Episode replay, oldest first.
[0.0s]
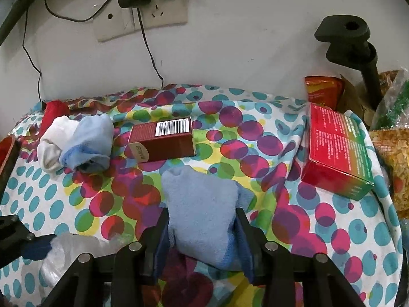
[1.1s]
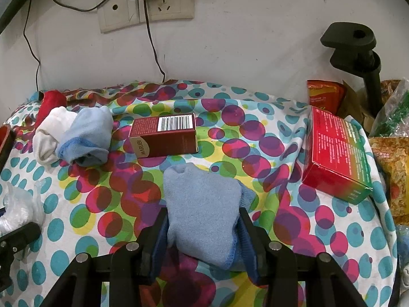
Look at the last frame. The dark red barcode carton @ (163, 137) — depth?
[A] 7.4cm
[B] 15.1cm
B
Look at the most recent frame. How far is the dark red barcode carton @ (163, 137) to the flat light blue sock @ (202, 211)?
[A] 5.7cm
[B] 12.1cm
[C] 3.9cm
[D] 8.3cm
D
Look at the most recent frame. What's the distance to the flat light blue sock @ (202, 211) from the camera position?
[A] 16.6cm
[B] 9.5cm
B
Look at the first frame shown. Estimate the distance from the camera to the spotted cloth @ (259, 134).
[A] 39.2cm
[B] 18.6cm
B
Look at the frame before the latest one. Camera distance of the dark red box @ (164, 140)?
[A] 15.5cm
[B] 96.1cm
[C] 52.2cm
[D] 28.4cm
A
